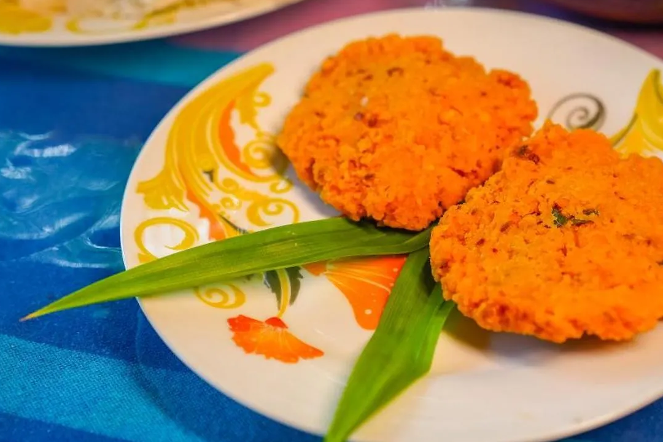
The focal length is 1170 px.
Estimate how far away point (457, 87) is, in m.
0.361
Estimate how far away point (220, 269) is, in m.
0.325
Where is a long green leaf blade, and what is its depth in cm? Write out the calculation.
Position in the image: (246, 259)
Edges: (23, 318), (426, 230)
Size in pixels = sqrt((426 - 23)^2 + (318 - 230)^2) = 412 px
Real size: about 11.7 cm
Distance = focal length * real size / size in pixels = 1170 * 11.7 / 412 = 33.2 cm
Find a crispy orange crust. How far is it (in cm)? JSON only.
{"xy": [570, 242], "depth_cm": 30.6}
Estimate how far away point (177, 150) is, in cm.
36.7
